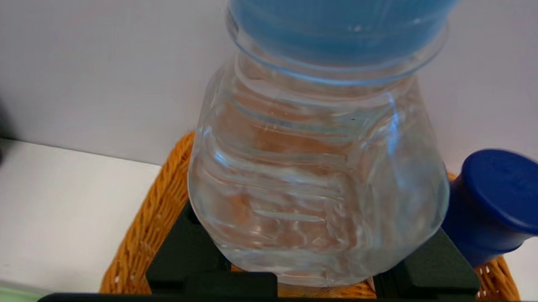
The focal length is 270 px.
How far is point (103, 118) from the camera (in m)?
0.302
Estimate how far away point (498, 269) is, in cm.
20.9
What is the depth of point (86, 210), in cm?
31.1
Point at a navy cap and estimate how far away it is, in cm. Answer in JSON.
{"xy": [496, 201], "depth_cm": 13.1}
